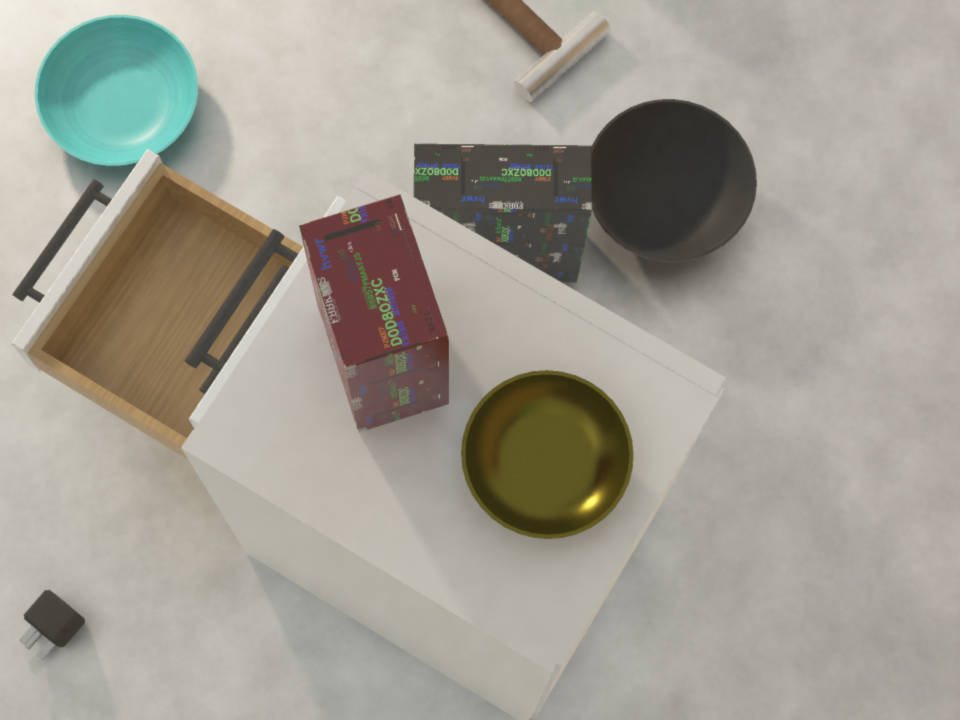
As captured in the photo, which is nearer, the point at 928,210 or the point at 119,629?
the point at 119,629

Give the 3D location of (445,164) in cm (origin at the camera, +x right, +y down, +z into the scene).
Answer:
(-3.0, -17.1, 167.0)

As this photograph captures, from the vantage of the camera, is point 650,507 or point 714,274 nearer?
point 650,507

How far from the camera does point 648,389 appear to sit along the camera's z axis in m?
1.373

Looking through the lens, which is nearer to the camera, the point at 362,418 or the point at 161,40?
the point at 362,418

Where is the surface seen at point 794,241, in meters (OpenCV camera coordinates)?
(0.308, -0.116, 1.876)

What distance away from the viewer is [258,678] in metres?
1.757

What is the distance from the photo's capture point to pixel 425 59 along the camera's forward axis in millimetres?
1922

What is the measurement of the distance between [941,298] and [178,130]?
762 mm

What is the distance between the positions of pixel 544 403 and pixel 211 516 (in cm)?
53.9

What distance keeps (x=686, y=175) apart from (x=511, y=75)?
203 mm

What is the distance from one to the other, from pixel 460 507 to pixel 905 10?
2.868ft

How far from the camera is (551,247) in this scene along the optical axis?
5.771 ft

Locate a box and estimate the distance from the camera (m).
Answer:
[378, 312], 1.202 m

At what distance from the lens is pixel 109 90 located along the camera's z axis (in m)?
1.904

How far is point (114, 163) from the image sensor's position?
1.851 meters

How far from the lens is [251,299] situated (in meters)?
1.654

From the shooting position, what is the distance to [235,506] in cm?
149.3
